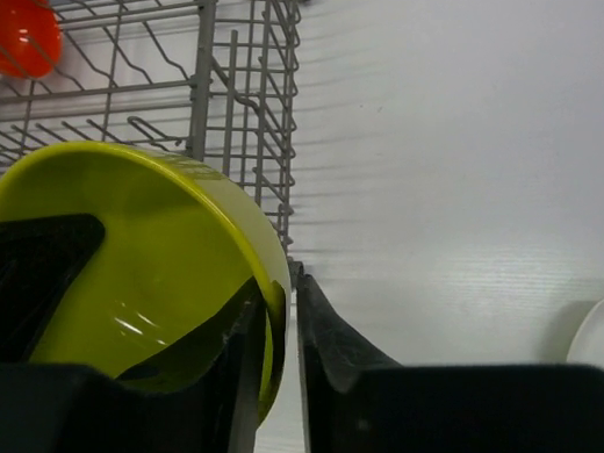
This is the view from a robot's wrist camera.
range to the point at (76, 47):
21 in.
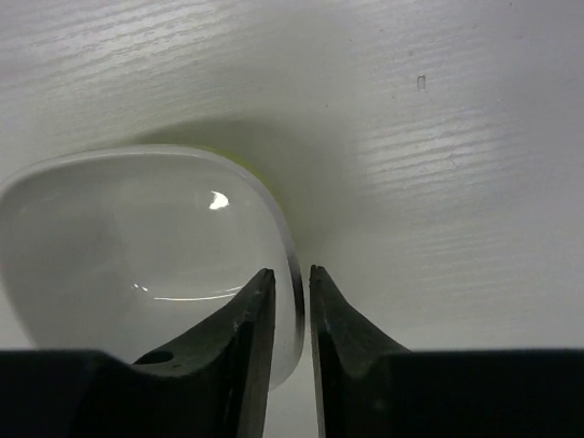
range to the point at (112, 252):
7 in.
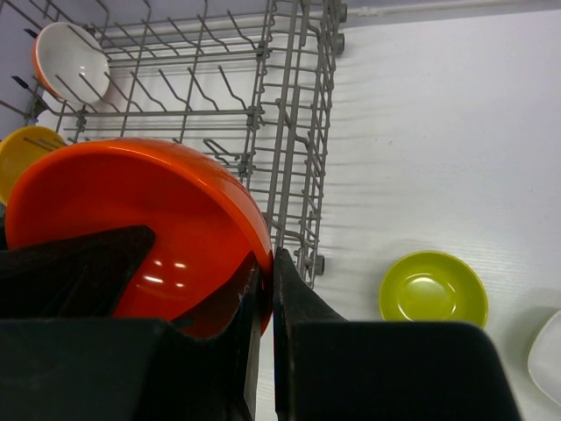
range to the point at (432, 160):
18 in.
